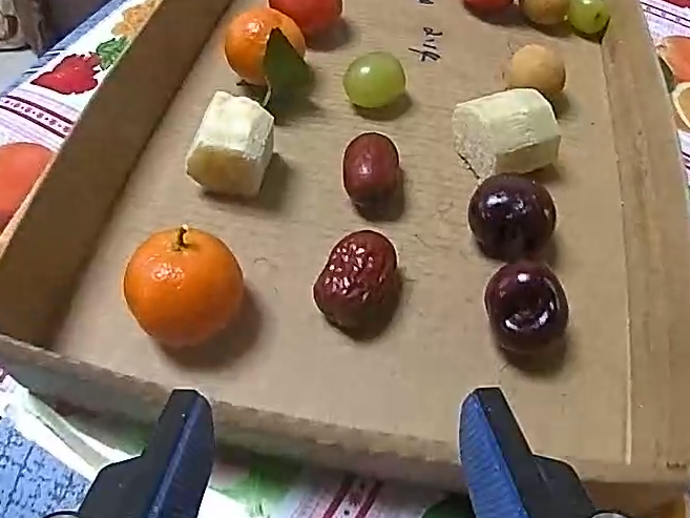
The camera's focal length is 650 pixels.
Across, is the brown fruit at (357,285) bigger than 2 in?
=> No.
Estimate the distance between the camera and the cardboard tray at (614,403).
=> ~7.4 in.
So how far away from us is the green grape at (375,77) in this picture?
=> ~9.9 in.
